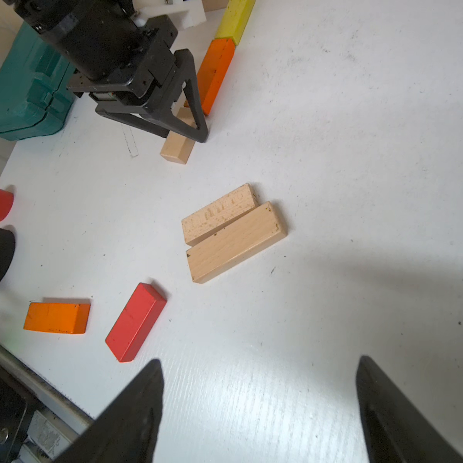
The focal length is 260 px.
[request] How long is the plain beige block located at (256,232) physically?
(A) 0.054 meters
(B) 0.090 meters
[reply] B
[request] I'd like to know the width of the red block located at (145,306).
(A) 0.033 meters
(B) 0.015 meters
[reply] A
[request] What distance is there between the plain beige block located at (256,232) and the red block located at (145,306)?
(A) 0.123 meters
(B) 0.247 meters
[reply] A
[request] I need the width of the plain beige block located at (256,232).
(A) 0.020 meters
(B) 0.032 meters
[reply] B
